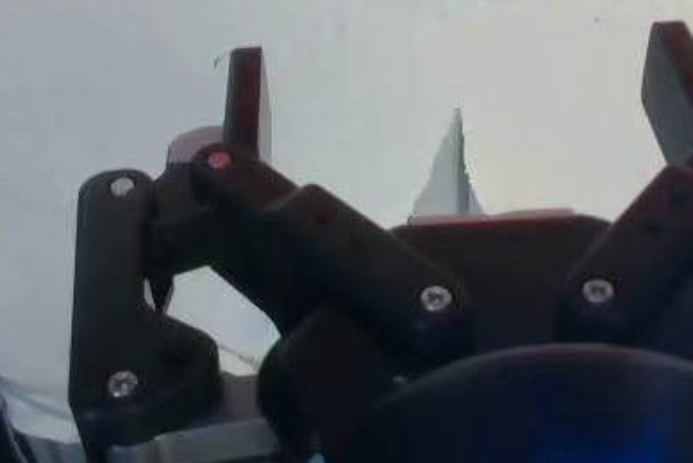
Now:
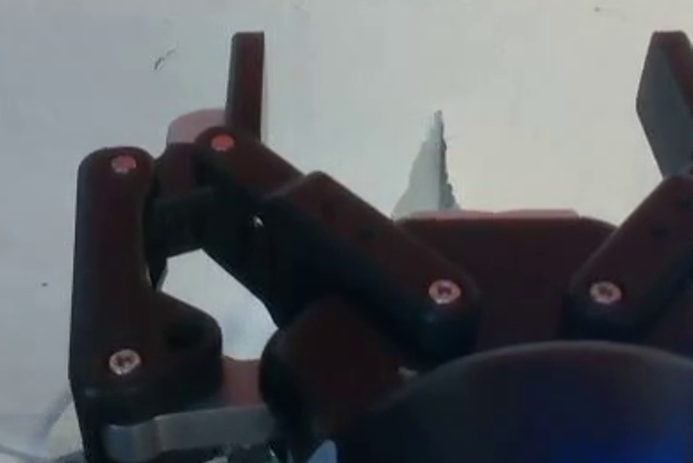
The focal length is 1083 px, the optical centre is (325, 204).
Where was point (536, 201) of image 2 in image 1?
[544, 192]
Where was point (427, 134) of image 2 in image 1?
[447, 130]
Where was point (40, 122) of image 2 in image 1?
[112, 113]
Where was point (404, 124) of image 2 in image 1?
[427, 119]
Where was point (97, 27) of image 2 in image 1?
[166, 30]
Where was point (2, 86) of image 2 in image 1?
[82, 80]
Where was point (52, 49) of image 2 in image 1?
[127, 48]
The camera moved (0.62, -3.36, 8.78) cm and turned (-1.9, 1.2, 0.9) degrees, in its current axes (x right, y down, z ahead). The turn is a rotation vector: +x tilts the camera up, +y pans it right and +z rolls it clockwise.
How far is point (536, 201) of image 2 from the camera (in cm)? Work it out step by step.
Match in image 1: (544, 192)
Lens distortion: small
Corrected for the turn = (544, 192) rotated by (1.9, -1.2, -0.9) degrees = (520, 153)
Shift in y = 153 - 201 = -48 px
Pixels from centre = 153 - 204 = -51 px
Depth = (focal length · move down - pixels from centre · move ahead) / shift = (1083 · (-3.36) - (-51) · 8.78) / (-48) = (-3638.88 - (-447.78)) / (-48) = -3191.1 / (-48) = 66.5 cm
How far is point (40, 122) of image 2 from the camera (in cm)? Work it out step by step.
Match in image 1: (112, 113)
Lens distortion: small
Corrected for the turn = (112, 113) rotated by (1.9, -1.2, -0.9) degrees = (86, 80)
Shift in x = 86 - 40 = 46 px
Pixels from centre = 86 - 325 = -239 px
Depth = (focal length · move right - pixels from centre · move ahead) / shift = (1083 · 0.62 - (-239) · 8.78) / 46 = (671.46 - (-2098.42)) / 46 = 2769.88 / 46 = 60.2 cm
